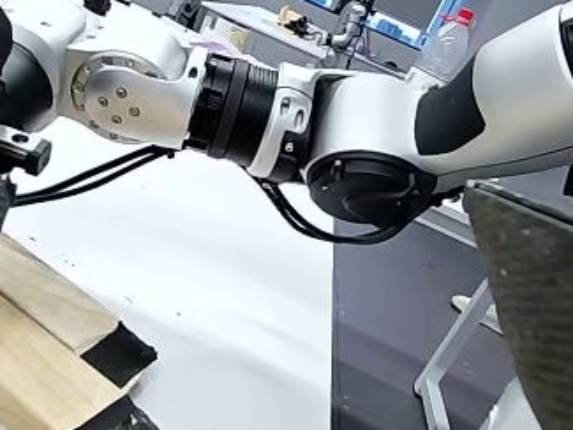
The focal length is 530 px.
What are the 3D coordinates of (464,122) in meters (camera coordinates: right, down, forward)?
(0.089, -0.047, 0.271)

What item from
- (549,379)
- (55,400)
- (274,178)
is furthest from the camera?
(274,178)

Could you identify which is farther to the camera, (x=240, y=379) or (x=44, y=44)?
(x=240, y=379)

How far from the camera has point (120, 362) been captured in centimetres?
27.2

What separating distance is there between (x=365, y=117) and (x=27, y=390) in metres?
0.21

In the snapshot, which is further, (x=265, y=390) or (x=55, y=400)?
(x=265, y=390)

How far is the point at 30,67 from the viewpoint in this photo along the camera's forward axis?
0.24 meters

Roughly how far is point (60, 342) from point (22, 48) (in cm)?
14.6

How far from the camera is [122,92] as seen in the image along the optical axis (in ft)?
0.92

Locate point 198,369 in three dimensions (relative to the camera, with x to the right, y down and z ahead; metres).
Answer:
(-0.052, 0.089, 0.317)

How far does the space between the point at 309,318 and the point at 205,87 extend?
20.6cm

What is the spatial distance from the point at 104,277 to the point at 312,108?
0.568ft

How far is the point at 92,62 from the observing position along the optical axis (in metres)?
0.27

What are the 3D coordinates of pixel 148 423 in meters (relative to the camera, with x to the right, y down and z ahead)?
(-0.064, 0.095, 0.251)

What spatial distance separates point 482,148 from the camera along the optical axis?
0.892 ft

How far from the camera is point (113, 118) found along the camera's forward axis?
28.9 cm

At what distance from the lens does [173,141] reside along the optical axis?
0.30 metres

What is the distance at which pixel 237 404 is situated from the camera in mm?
308

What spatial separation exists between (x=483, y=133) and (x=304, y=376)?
0.19 m

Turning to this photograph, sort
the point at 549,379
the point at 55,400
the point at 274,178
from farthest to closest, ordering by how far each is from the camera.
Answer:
the point at 274,178, the point at 55,400, the point at 549,379

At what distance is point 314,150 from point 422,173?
0.190 ft

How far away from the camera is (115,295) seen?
336 mm
